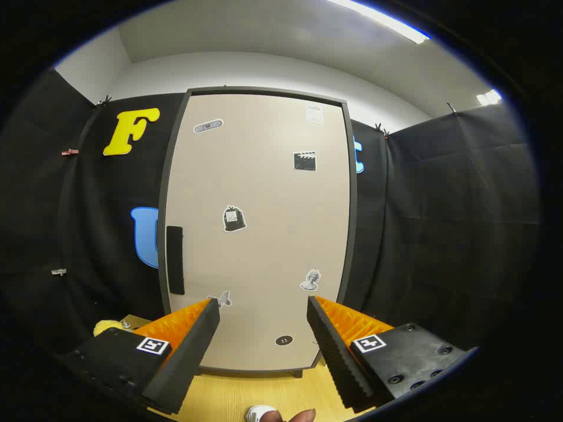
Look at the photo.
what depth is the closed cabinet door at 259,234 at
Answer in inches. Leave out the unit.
13.1

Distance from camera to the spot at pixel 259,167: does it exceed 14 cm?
Yes.

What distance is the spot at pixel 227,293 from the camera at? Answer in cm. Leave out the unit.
31.8

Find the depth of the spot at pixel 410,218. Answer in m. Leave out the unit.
0.838

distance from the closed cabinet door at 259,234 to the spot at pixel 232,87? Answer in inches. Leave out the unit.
14.4

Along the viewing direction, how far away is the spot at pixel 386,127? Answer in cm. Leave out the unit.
115.0

